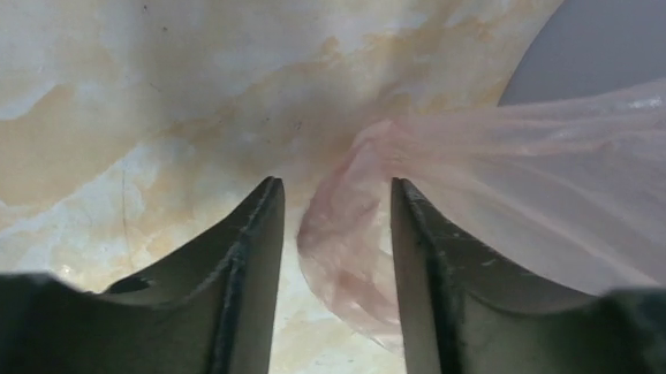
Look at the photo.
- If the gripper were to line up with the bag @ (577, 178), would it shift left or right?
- Right!
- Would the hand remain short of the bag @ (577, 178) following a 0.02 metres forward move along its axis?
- No.
